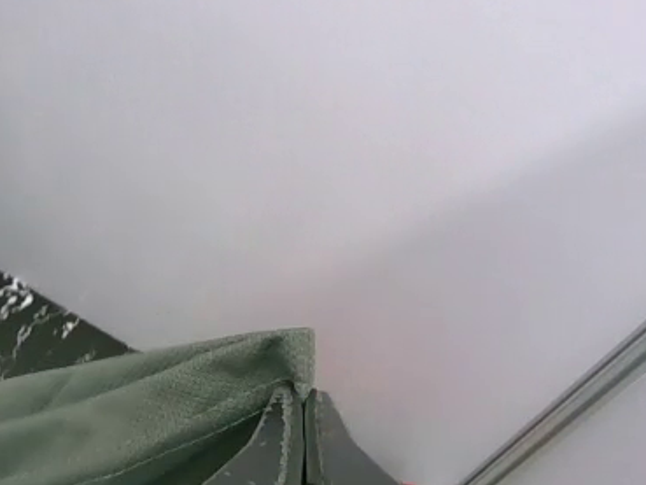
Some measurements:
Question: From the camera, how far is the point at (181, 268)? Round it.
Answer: 83 cm

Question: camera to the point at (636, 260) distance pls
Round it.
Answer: 69 cm

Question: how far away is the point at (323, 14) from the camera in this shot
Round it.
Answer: 65 cm

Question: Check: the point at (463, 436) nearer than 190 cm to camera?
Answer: Yes

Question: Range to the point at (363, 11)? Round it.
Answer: 64 cm

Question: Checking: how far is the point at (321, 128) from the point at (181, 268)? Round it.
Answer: 26 cm

